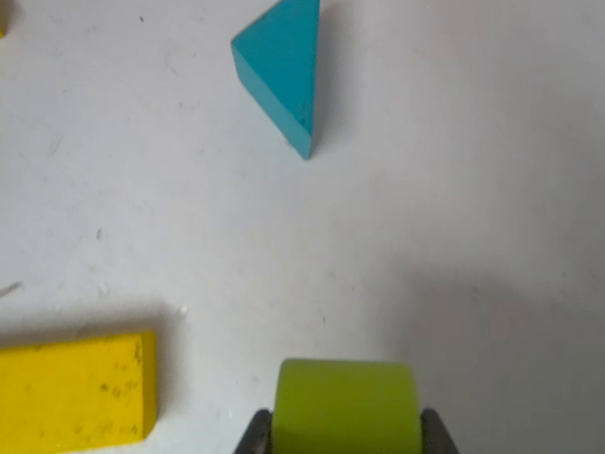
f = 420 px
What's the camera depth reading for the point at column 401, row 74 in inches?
6.7 in

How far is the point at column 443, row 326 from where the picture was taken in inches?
6.3 in

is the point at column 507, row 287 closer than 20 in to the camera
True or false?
true

